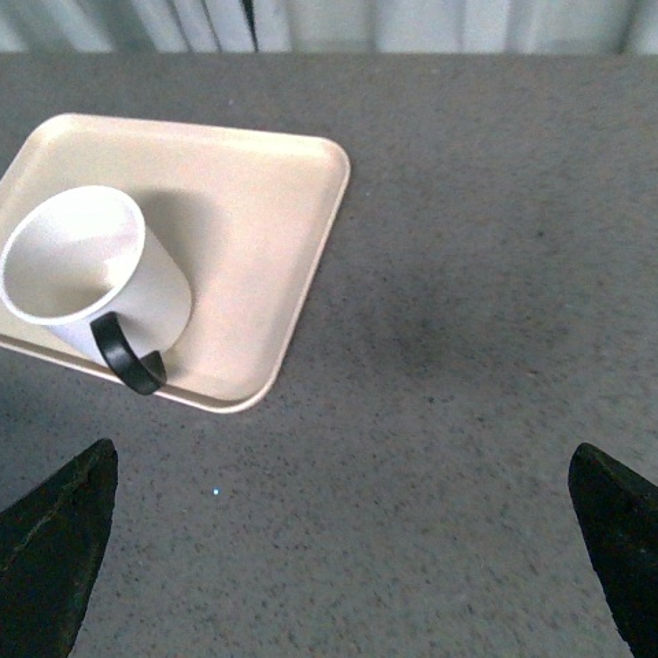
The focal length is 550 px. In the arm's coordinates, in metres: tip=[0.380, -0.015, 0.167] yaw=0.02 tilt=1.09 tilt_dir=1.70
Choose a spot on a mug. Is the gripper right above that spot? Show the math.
Mug: at (87, 273)
Going straight down, the gripper lands at: (389, 595)
Gap right in the image ≈ -0.194 m
Gap up in the image ≈ 0.202 m
Image right, in the arm's axes = (cos(yaw), sin(yaw)) = (cos(0.02), sin(0.02)) = (1.000, 0.020)
Image up, in the arm's axes = (-sin(yaw), cos(yaw)) = (-0.020, 1.000)
Move = gap right × image right + gap up × image up = -0.194 × (1.000, 0.020) + 0.202 × (-0.020, 1.000) = (-0.198, 0.198) m
Target = tip + move = (0.380, -0.015) + (-0.198, 0.198) = (0.182, 0.183) m
Length of the move = √((-0.198)² + 0.198²) = 0.280 m
Lined up (within 0.02 m)? 0.280 ≥ 0.02, so no
